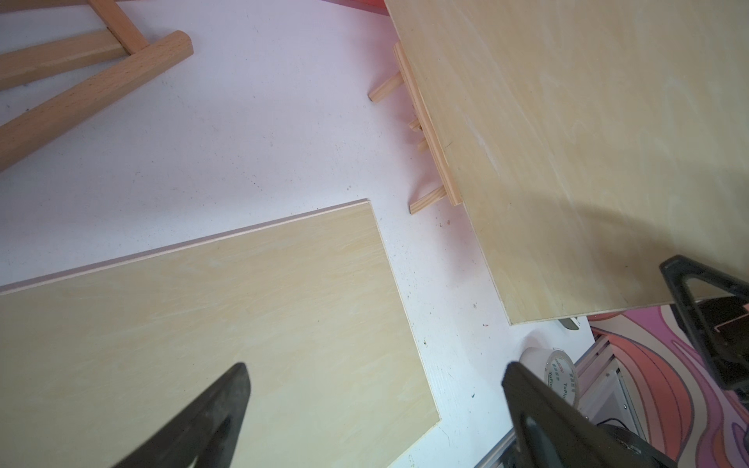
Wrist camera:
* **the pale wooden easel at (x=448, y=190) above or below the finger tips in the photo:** above
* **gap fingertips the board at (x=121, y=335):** 26.4 cm
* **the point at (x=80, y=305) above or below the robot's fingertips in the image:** above
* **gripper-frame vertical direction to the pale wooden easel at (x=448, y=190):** down
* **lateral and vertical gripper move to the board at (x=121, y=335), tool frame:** 22.4 cm to the left; 9.3 cm down
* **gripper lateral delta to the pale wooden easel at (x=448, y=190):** 10.0 cm to the right
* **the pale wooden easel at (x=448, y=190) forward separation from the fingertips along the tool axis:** 27.7 cm
